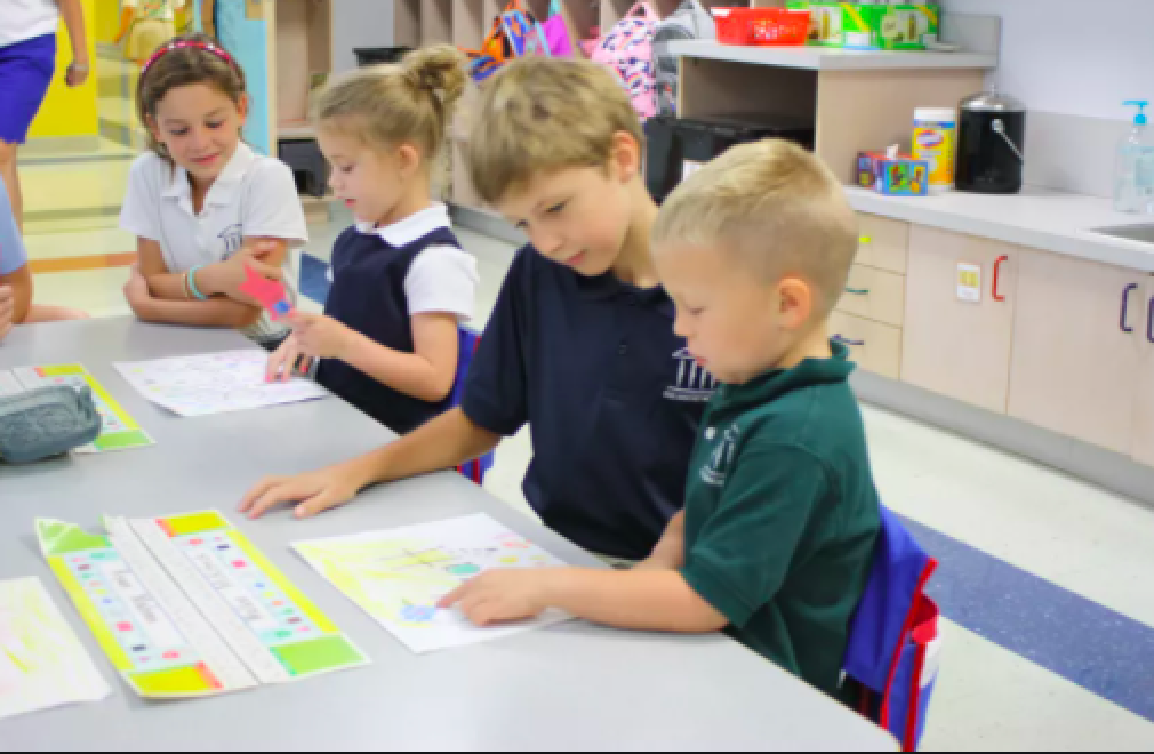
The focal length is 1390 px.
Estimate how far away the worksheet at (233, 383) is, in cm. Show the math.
Edges: (114, 363), (328, 395)
Physical span ≈ 28.8 cm
Span in the image = √((328 − 114)² + (395 − 363)²) = 216 px
Depth = focal length × physical span ÷ span in the image = 1390 × 28.8 ÷ 216 = 185.3 cm
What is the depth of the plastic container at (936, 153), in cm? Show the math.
Edges: (936, 107), (930, 190)
Physical span ≈ 22.5 cm
Span in the image = √((936 − 930)² + (190 − 107)²) = 83 px
Depth = focal length × physical span ÷ span in the image = 1390 × 22.5 ÷ 83 = 376.8 cm
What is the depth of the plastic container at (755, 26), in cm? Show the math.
Edges: (714, 23), (810, 25)
Physical span ≈ 28.4 cm
Span in the image = √((810 − 714)² + (25 − 23)²) = 96 px
Depth = focal length × physical span ÷ span in the image = 1390 × 28.4 ÷ 96 = 411.2 cm
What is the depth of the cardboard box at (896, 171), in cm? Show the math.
Edges: (856, 169), (928, 179)
Physical span ≈ 18.9 cm
Span in the image = √((928 − 856)² + (179 − 169)²) = 73 px
Depth = focal length × physical span ÷ span in the image = 1390 × 18.9 ÷ 73 = 359.9 cm
